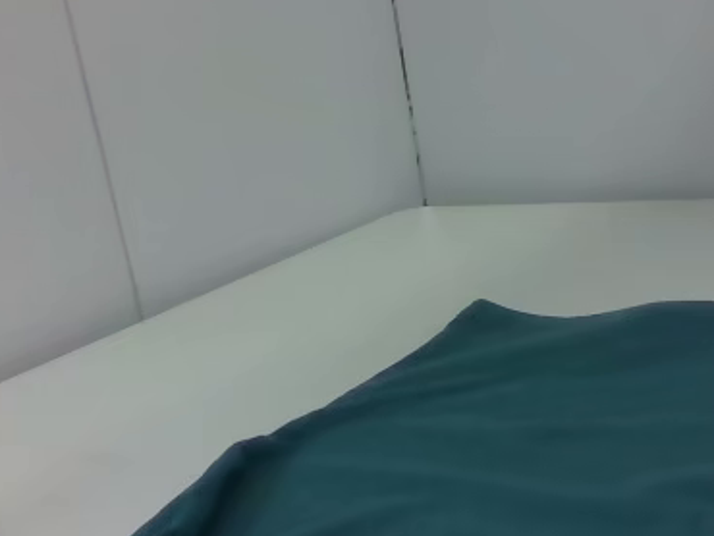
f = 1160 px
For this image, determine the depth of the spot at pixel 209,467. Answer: About 0.588 m
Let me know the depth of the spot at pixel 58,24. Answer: About 0.937 m
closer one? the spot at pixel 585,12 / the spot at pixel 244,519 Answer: The spot at pixel 244,519
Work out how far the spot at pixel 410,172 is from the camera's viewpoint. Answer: About 1.259 m
